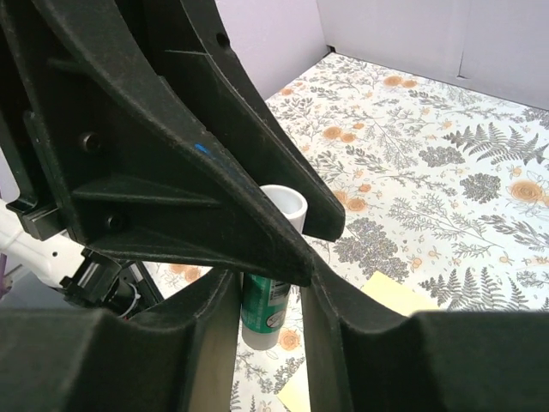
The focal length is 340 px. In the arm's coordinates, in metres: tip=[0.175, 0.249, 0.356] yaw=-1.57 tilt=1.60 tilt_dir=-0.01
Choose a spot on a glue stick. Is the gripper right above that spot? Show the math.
Glue stick: pixel (266, 295)
Where the gripper would land: (271, 253)
Error right in the image ≈ 0.001 m
Error up in the image ≈ -0.025 m
Image right, in the arm's axes = (cos(yaw), sin(yaw)) = (cos(-1.57), sin(-1.57)) = (0.001, -1.000)
Image up, in the arm's axes = (-sin(yaw), cos(yaw)) = (1.000, 0.001)
Move = error right · image right + error up · image up = 0.001 · (0.001, -1.000) + (-0.025) · (1.000, 0.001) = (-0.025, -0.001) m
Goal = tip + move = (0.175, 0.249) + (-0.025, -0.001) = (0.150, 0.248) m
Length of the move = √((-0.025)² + (-0.001)²) = 0.025 m
Lined up (within 0.02 m)? 0.025 ≥ 0.02, so no
